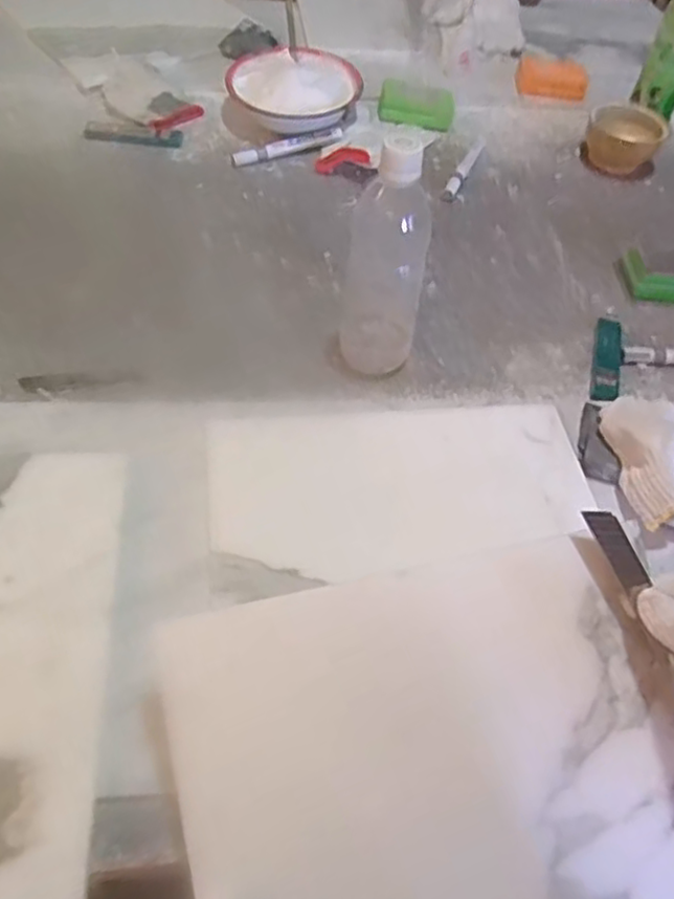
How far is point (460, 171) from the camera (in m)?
0.863
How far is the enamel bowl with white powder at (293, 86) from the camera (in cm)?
89.0
